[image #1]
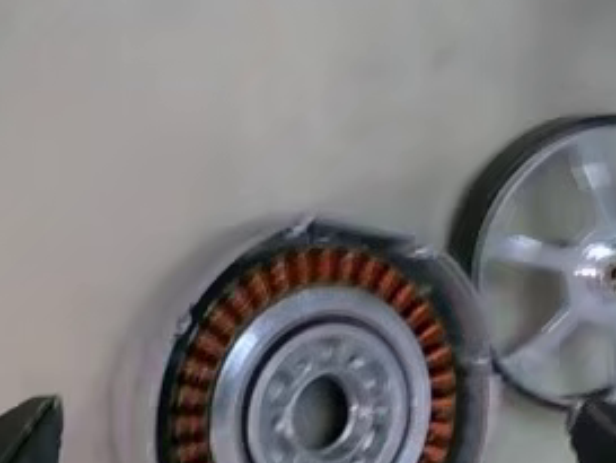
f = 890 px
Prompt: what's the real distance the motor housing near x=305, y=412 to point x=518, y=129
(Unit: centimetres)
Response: Approximately 10.7 cm.

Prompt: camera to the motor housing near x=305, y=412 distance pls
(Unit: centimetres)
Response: Roughly 20.9 cm from the viewpoint.

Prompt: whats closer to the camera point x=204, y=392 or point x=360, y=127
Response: Pretty sure it's point x=204, y=392.

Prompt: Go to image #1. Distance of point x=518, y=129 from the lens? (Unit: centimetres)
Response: The depth is 26.2 cm.

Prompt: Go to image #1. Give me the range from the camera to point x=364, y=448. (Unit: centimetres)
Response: Point x=364, y=448 sits about 20.9 cm away.

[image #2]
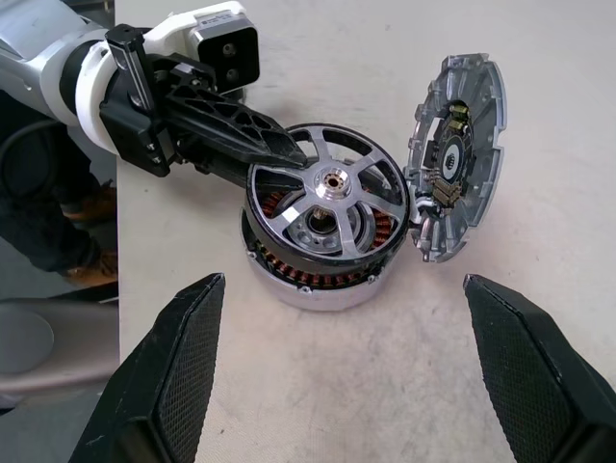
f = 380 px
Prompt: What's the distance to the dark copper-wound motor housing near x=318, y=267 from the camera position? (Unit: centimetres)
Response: Approximately 16.6 cm.

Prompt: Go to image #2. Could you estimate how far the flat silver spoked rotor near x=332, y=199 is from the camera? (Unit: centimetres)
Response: It's roughly 17.1 cm from the lens.

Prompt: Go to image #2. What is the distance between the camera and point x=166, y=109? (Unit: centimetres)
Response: Its depth is about 17.5 cm.

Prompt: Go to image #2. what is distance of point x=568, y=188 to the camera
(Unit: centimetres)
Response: Depth: 24.6 cm.

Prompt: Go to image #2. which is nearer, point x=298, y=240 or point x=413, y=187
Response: Point x=298, y=240 is closer.

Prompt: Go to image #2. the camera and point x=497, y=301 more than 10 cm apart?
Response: No.

